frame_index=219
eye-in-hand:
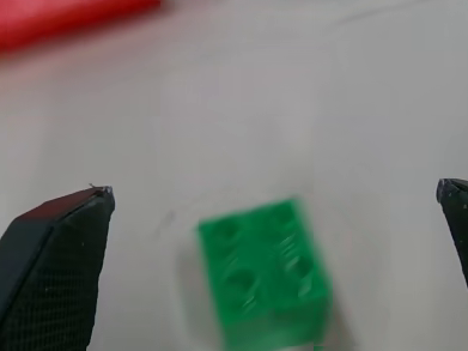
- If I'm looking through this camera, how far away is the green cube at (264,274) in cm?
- ~14.0 centimetres
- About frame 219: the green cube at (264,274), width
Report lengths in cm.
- ~3.5 centimetres
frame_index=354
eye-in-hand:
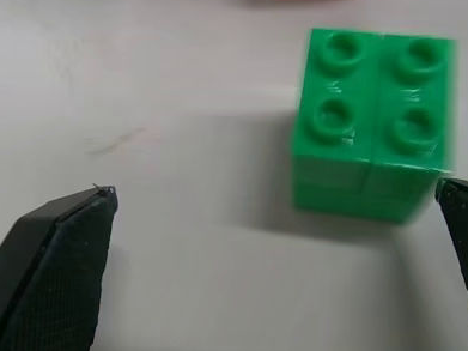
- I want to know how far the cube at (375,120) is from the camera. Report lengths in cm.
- ~10.2 centimetres
